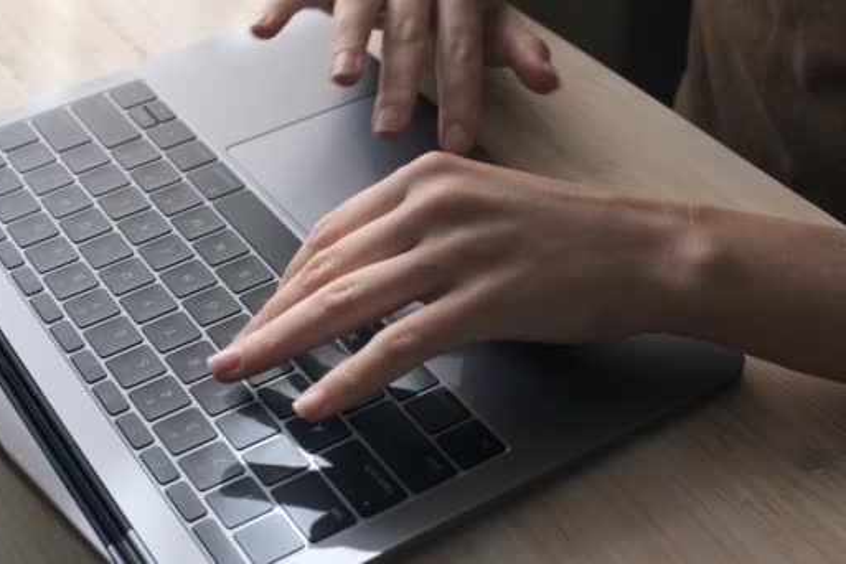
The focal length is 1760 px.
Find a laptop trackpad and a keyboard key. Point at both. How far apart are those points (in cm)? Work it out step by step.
Laptop trackpad: at (330, 157), depth: about 79.3 cm
Keyboard key: at (403, 447), depth: about 64.5 cm
Offset in the image plane: about 12.0 cm
Depth offset = 79.3 - 64.5 = 14.8 cm
Straight-line distance = sqrt(offset in the image plane^2 + depth offset^2) = sqrt(12.0^2 + 14.8^2) = 19.1 cm
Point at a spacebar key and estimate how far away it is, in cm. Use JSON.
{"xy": [259, 228], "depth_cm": 75.3}
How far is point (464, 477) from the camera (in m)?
0.637
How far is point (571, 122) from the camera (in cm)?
81.3
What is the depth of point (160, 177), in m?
0.788
